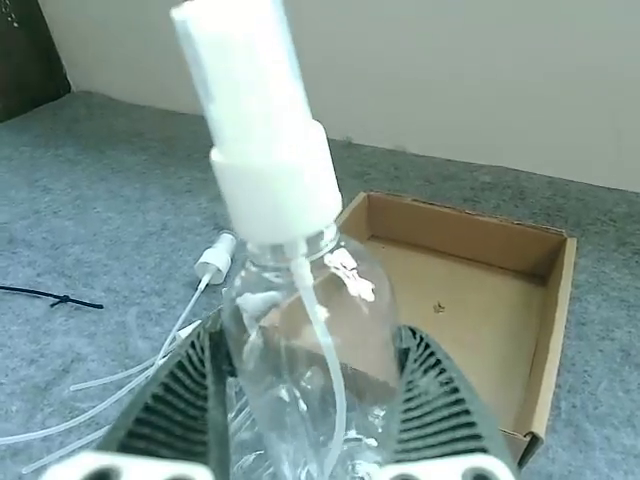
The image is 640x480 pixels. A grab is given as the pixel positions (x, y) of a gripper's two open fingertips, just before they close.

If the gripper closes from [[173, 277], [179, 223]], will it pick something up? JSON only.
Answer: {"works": false, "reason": "misses"}

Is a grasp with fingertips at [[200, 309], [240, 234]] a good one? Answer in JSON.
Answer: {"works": true}

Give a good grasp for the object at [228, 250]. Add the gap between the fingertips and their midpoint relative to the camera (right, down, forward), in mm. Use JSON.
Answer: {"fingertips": [[171, 283], [261, 254]], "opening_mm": 69, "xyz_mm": [-86, 21, 341]}

